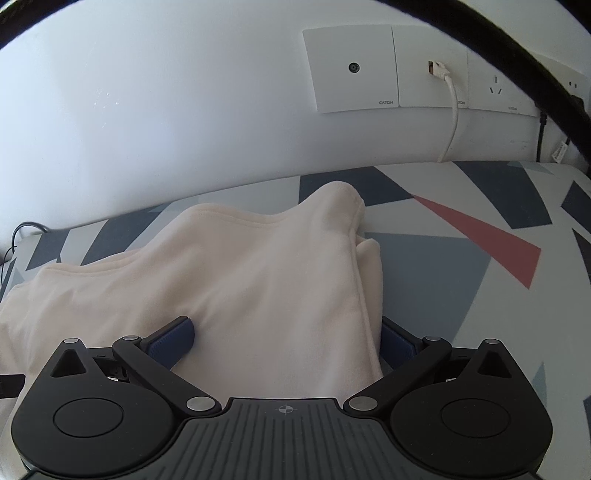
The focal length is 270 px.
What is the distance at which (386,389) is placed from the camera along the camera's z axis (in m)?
0.062

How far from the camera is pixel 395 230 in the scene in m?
0.204

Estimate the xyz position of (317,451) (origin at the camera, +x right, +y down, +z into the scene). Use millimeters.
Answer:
(7, 37, 43)

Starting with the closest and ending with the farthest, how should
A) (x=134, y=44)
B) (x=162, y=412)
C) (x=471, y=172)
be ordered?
1. (x=162, y=412)
2. (x=134, y=44)
3. (x=471, y=172)

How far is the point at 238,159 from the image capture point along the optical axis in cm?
28.6

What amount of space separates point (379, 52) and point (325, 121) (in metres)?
0.092

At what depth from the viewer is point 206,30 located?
0.613 feet

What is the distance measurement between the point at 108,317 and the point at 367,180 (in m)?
0.253

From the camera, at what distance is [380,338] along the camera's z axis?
0.117 metres

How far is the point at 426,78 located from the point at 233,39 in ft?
0.625

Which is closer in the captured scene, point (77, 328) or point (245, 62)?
point (77, 328)

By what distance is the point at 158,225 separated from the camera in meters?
0.282

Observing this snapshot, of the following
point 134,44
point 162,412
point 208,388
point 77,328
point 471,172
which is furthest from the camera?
point 471,172

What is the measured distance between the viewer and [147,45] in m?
0.190

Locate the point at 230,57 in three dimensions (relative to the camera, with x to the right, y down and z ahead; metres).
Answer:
(-0.049, -0.188, 0.209)

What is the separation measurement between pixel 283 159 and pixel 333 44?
5.33 inches

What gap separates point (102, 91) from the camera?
21.8 centimetres

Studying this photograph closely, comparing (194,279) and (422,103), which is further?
(422,103)

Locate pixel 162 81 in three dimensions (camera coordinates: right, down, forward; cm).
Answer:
(-12.2, -17.9, 22.1)

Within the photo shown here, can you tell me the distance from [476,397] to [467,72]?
11.95 inches

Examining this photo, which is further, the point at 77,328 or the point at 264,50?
the point at 264,50

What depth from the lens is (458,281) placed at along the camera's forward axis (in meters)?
0.160
